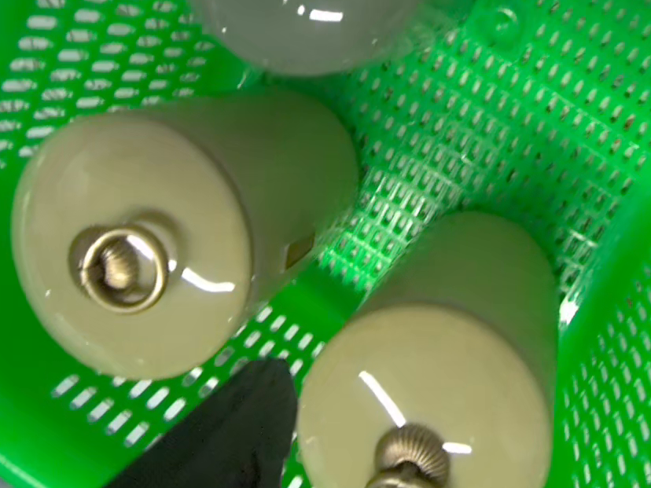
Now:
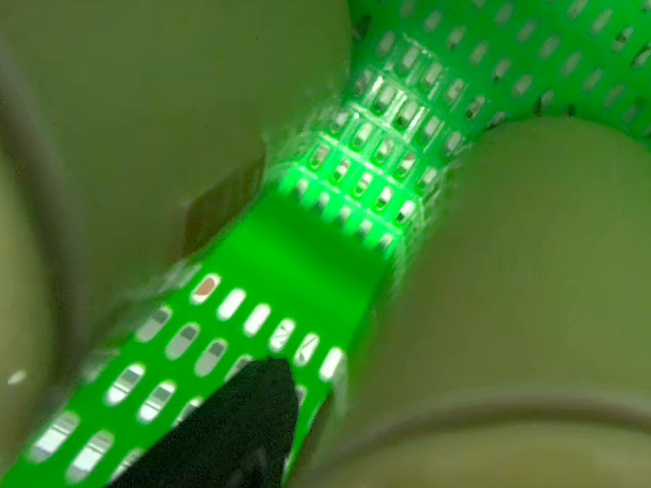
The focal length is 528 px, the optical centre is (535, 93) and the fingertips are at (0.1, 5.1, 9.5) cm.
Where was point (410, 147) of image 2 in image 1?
[391, 235]
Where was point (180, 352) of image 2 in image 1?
[253, 343]
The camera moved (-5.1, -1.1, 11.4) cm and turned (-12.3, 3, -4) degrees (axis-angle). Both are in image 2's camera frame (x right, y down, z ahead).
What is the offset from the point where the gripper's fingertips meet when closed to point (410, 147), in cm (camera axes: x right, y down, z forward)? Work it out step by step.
In image 1: (391, 235)
Lens distortion: small
Without the rotation = (391, 235) rotated by (12.3, -3, 4) degrees = (360, 109)
Shift in x = 360 − 410 = -50 px
Pixels from centre = 360 − 535 = -175 px
Depth = (focal length × move right − pixels from centre × move ahead) ÷ shift = (528 × (-5.1) − (-175) × 11.4) ÷ (-50) = (-2692.8 − (-1995)) ÷ (-50) = -697.8 ÷ (-50) = 14.0 cm
Right of the camera = (x − centre x) × depth ÷ focal length = (410 − 535) × 14.0 ÷ 528 = -3.3 cm
Down from the camera = (y − centre y) × depth ÷ focal length = (147 − 93) × 14.0 ÷ 528 = 1.4 cm
Offset = (right, down, depth) − fingertips = (-3.3, 1.4, 14.0) − (0.1, 5.1, 9.5) = (-3.4, -3.7, 4.5) cm
Would closing now pinch that exact spot? no
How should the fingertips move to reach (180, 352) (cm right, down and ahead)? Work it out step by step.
In image 1: (253, 343)
Lens distortion: small, but non-square pixels can throw off triangulation
Depth ≈ 12.6 cm
Right of the camera ≈ -8.5 cm
Down from the camera ≈ 5.8 cm
Offset = (right, down, depth) − fingertips = (-8.5, 5.8, 12.6) − (0.1, 5.1, 9.5) = (-8.6, 0.7, 3.1) cm
Would closing now pinch that exact spot? no
